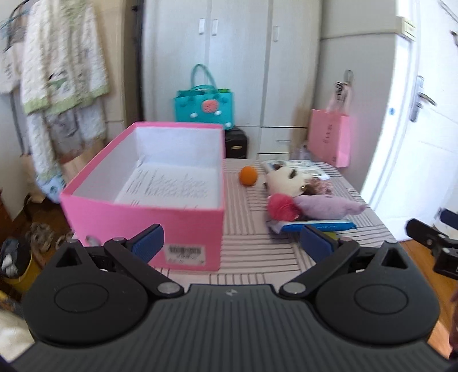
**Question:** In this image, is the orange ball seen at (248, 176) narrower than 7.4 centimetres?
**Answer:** yes

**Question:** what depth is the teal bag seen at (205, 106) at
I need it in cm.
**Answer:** about 98.8 centimetres

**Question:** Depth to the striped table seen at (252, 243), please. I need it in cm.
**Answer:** about 31.4 centimetres

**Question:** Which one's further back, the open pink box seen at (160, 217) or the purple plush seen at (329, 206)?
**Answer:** the purple plush

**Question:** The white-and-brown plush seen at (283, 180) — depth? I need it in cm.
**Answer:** about 37.0 centimetres

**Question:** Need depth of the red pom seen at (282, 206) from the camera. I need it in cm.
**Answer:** about 30.9 centimetres

